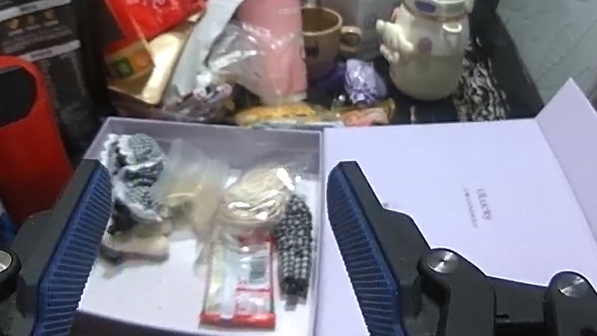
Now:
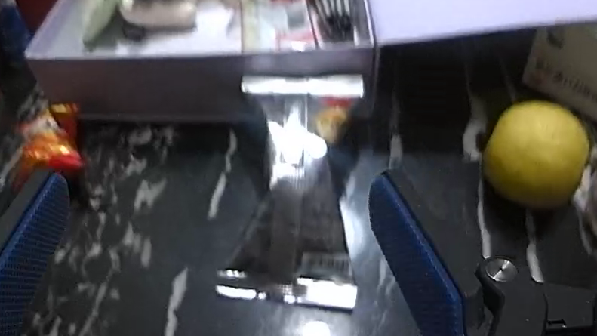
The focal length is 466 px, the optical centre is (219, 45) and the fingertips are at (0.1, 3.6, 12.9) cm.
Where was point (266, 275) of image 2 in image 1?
out of view
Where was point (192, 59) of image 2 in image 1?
[152, 324]
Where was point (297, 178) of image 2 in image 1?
out of view
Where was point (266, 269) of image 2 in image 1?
out of view
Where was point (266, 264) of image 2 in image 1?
out of view
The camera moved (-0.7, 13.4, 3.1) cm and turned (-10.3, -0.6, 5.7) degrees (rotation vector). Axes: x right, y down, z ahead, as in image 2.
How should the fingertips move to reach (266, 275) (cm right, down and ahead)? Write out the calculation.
Match in image 1: out of view, so can't triangulate
Depth ≈ 20.1 cm
Right of the camera ≈ 2.2 cm
Down from the camera ≈ 10.9 cm
Offset = (right, down, depth) - fingertips = (2.2, 10.9, 20.1) - (0.1, 3.6, 12.9) = (2.1, 7.3, 7.2) cm
Between the fingers? no
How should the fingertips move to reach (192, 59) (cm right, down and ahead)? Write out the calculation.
Match in image 1: (152, 324)
Lens distortion: too large to triangulate
Depth ≈ 26.5 cm
Right of the camera = (x - centre x) × depth / focal length = (192 - 219) × 26.5 / 466 = -1.5 cm
Down from the camera = (y - centre y) × depth / focal length = (59 - 45) × 26.5 / 466 = 0.8 cm
Offset = (right, down, depth) - fingertips = (-1.5, 0.8, 26.5) - (0.1, 3.6, 12.9) = (-1.6, -2.8, 13.6) cm
Between the fingers? no
